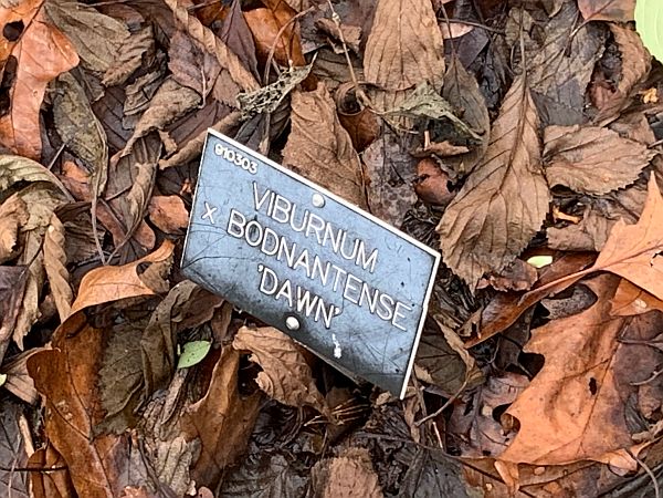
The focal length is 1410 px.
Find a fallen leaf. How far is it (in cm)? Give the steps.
Pixel: (497, 196)
Opposite edges: (469, 284), (524, 79)
Size in the image = sqrt((524 - 469)**2 + (284 - 79)**2) = 212 px
Actual size ~ 7.4 cm
Distance = focal length * actual size / size in the image = 1410 * 7.4 / 212 = 49.2 cm
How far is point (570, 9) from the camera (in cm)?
51.6
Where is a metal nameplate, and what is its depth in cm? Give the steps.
Pixel: (308, 262)
Opposite edges: (198, 180), (417, 344)
Size in the image = sqrt((417 - 198)**2 + (344 - 180)**2) = 274 px
Actual size ~ 9.3 cm
Distance = focal length * actual size / size in the image = 1410 * 9.3 / 274 = 47.9 cm
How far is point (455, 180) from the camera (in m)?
0.500
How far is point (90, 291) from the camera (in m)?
0.503
